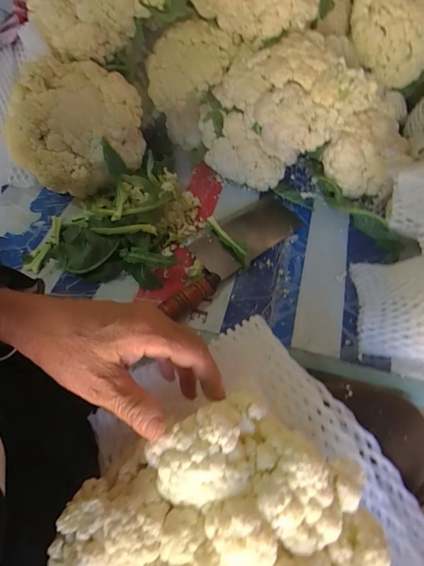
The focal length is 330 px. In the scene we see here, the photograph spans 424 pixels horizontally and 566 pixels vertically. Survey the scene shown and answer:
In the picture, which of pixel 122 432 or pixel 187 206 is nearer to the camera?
pixel 122 432

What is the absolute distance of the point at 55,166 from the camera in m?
0.47

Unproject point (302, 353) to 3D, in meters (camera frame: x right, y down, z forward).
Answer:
(0.112, 0.086, 0.412)

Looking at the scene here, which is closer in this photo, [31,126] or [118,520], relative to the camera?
[118,520]

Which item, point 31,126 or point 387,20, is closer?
point 31,126

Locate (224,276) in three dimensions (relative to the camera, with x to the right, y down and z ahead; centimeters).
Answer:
(1.8, -1.0, 45.8)

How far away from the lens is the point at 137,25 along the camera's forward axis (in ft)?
1.59

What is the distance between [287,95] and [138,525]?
483 millimetres

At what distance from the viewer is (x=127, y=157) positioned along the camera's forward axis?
514 mm

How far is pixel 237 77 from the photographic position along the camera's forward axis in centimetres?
45.8

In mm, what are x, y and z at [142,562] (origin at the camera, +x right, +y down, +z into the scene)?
(-37, 151, 187)

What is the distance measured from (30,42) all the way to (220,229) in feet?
1.40

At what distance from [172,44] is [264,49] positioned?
13.5 cm

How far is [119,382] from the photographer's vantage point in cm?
21.1

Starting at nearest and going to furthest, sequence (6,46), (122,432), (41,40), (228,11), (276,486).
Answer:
(276,486) < (122,432) < (228,11) < (41,40) < (6,46)

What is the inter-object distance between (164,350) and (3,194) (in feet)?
1.58

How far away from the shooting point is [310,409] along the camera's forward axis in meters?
0.29

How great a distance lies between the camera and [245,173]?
527 millimetres

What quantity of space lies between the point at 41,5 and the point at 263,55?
34.3 cm

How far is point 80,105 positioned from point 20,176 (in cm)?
16.6

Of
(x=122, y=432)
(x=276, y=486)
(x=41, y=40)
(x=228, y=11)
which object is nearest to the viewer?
(x=276, y=486)

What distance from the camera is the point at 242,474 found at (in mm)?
187

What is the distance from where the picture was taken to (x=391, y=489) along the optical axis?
0.28 metres
